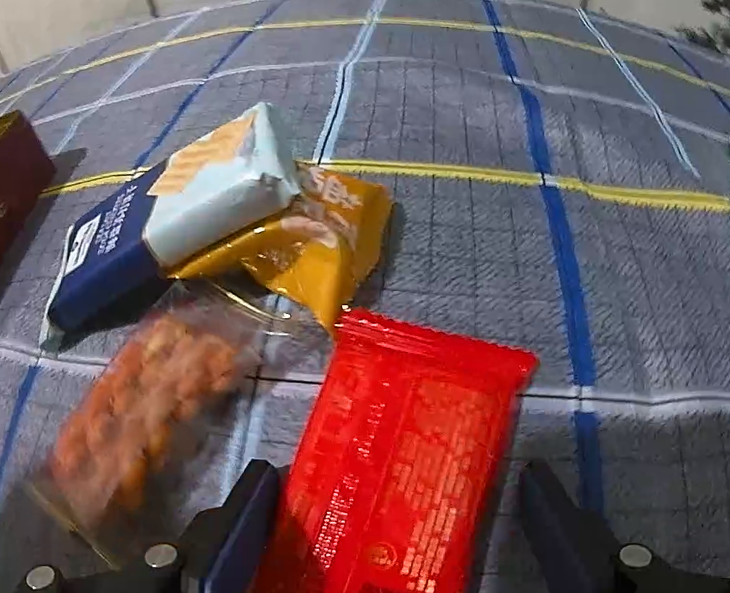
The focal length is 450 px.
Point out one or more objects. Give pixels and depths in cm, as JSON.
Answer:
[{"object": "blue-and-white packet", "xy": [174, 224], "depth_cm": 12.7}, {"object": "red packet", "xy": [399, 485], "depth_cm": 10.1}]

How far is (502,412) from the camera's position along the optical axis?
0.365ft

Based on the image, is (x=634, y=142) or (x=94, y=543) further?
(x=634, y=142)

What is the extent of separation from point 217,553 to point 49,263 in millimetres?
180

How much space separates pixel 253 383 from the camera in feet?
0.451

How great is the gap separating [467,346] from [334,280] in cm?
4.5

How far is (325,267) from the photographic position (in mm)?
139

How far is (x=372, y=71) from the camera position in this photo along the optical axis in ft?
0.839

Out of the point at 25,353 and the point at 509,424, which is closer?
the point at 509,424

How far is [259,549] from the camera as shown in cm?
8.7

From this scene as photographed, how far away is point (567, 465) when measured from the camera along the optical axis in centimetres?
11.4

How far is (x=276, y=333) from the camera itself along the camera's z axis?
0.149 metres

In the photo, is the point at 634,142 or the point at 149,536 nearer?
the point at 149,536

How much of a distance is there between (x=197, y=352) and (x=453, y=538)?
0.086 meters

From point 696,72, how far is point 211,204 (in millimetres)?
449

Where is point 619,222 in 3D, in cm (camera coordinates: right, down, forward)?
(11.1, -3.6, 17.2)

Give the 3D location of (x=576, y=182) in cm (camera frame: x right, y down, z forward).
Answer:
(9.7, -5.6, 18.7)

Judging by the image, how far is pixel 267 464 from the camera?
0.103m
